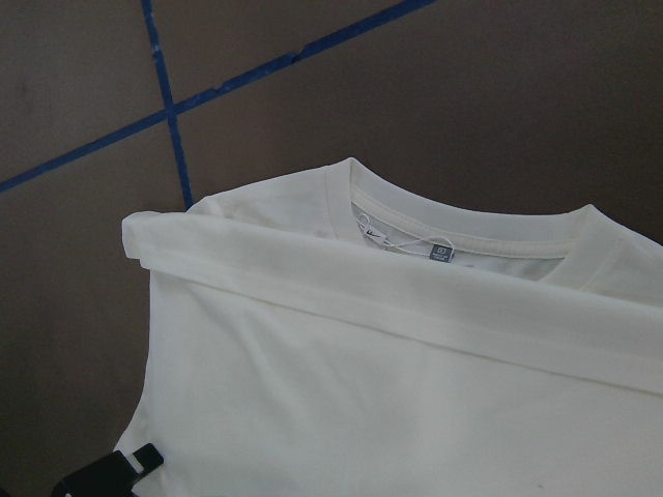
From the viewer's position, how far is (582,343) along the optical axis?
0.294 metres

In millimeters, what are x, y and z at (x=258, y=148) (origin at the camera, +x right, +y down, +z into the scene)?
(-60, -79, 386)

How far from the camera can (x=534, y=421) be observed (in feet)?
1.013

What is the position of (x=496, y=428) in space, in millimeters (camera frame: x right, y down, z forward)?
(108, 120, 316)

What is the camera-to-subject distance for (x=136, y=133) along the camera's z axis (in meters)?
0.435

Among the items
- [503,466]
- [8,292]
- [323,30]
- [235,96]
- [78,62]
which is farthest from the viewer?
[8,292]

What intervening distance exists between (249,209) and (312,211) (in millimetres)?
56

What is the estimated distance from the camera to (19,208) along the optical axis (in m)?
0.495

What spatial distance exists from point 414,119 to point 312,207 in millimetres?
99

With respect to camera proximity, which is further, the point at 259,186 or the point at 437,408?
the point at 259,186

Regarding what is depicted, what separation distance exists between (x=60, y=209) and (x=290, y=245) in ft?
0.854

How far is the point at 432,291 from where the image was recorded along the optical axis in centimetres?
32.4

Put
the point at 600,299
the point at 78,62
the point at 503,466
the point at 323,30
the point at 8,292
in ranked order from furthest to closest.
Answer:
the point at 8,292
the point at 78,62
the point at 323,30
the point at 503,466
the point at 600,299

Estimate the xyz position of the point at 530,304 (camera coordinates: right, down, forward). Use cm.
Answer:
(12.4, 3.6, 29.9)

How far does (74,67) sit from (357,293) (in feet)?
1.193

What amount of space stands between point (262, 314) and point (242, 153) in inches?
5.17

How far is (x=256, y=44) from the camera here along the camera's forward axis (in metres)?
0.388

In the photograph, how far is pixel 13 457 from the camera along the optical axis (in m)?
0.498

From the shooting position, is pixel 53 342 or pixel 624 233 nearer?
pixel 624 233

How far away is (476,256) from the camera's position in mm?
326

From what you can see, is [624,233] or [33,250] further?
[33,250]

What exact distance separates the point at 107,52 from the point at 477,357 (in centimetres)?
42.4

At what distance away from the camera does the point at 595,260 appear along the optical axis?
0.977 feet
